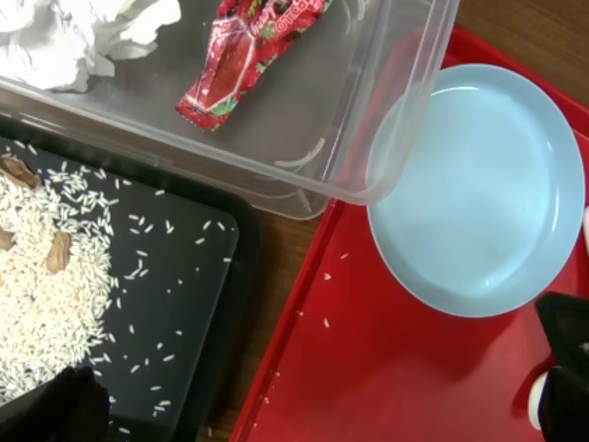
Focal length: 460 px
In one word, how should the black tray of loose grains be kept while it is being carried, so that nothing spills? Level
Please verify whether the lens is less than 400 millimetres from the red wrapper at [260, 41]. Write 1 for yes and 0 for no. 1
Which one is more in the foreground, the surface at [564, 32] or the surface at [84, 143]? The surface at [84, 143].
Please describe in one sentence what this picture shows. The picture shows a clear plastic container holding crumpled white paper and a red wrapper, a black tray with scattered white rice-like grains and a few brown pieces, and a red tray with a light blue plate on it.
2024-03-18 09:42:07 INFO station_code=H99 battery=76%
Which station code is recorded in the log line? Station code H99
